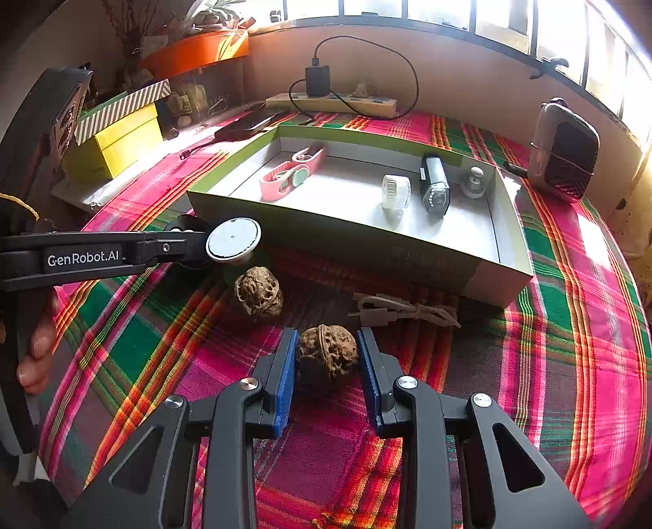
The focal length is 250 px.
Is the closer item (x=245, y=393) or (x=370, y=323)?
(x=245, y=393)

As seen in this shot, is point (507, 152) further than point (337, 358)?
Yes

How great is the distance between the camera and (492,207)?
19.1 cm

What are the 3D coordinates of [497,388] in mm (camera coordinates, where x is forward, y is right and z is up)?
(103, 96, -64)

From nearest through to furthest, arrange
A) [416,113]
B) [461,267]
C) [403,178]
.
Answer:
[461,267] → [403,178] → [416,113]

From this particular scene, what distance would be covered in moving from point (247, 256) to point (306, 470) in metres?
0.115

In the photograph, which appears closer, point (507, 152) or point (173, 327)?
point (173, 327)

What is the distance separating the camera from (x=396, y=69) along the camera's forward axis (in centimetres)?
37.9

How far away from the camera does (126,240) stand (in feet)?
0.254

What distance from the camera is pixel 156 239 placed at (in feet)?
0.369

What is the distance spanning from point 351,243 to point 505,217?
0.436 ft

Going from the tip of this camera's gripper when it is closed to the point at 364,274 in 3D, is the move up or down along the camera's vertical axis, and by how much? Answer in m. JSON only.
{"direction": "up", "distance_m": 0.035}

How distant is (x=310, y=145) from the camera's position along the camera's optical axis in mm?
250

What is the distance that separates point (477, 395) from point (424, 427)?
0.025 meters

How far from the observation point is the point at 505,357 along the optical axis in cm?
11.4

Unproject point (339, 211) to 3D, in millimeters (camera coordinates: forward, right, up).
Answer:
(193, 12, 49)

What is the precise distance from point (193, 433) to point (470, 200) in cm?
26.1

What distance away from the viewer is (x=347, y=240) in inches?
5.57

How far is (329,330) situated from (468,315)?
8.8 centimetres

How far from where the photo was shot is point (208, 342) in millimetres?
128

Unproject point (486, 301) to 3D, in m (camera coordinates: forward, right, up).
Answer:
(0.135, 0.103, -0.018)

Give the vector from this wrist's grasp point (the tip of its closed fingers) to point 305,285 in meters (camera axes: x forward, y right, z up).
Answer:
(0.022, -0.012, 0.029)

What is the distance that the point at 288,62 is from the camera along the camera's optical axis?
436mm

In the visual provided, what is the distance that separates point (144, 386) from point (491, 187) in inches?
12.65

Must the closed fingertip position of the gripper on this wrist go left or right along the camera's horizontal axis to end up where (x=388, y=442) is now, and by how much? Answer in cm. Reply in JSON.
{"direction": "right", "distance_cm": 2.9}

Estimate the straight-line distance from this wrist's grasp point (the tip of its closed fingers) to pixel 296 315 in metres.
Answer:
0.023

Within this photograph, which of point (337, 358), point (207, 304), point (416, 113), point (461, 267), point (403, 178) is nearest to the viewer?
point (337, 358)
